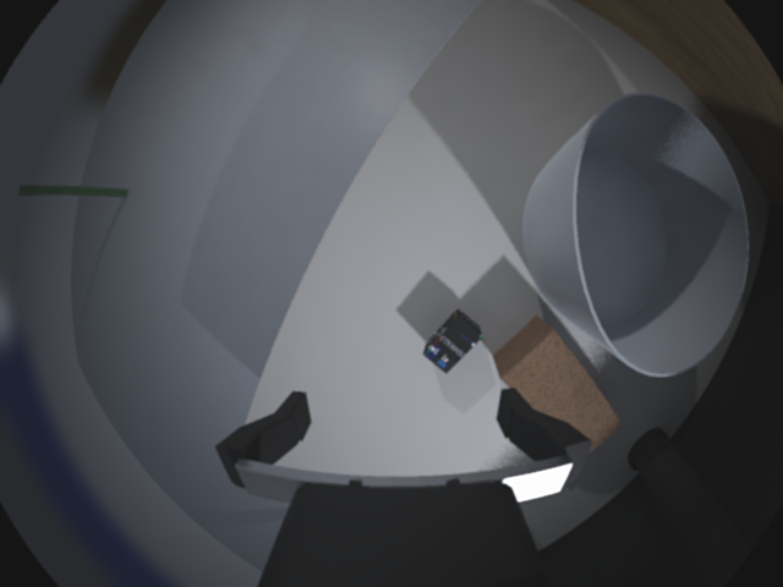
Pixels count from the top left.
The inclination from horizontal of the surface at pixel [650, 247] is 0 degrees.
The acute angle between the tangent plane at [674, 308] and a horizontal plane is 89 degrees.
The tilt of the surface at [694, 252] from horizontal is 89 degrees.
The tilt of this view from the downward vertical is 15 degrees.
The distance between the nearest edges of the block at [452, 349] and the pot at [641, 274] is 3 in.
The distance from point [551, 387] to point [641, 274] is 8 in.
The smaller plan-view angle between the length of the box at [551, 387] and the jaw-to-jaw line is 45 degrees.
